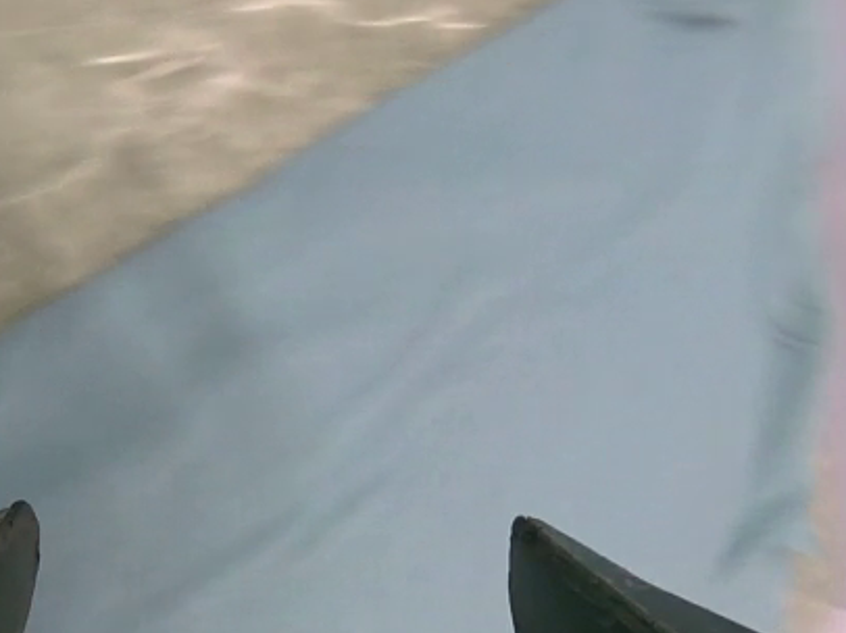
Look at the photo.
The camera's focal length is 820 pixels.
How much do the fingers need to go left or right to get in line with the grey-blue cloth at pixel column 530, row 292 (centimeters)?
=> Right by 11 centimeters.
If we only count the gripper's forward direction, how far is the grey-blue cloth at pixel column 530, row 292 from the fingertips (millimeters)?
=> 228 millimeters.
